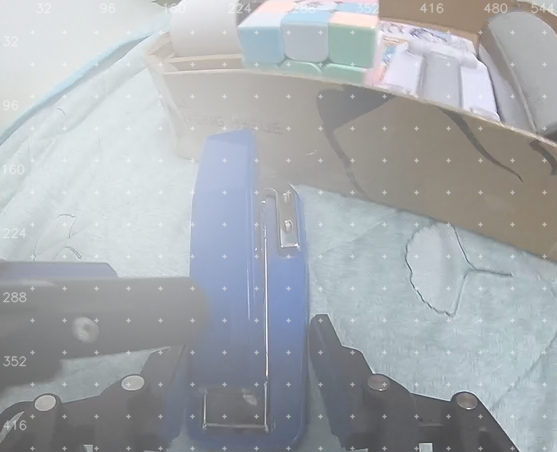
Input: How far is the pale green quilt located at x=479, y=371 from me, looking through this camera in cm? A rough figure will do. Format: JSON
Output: {"answer_cm": 8}
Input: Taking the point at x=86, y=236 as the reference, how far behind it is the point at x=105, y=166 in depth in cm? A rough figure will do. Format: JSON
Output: {"answer_cm": 3}
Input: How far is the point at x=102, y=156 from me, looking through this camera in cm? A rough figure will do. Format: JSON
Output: {"answer_cm": 19}
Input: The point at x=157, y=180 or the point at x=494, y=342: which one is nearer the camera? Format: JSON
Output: {"answer": "point at x=494, y=342"}
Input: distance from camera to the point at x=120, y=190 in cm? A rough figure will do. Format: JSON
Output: {"answer_cm": 17}
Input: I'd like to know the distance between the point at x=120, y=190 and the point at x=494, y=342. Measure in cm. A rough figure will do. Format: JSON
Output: {"answer_cm": 20}
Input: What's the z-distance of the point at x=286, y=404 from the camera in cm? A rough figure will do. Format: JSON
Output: {"answer_cm": 9}
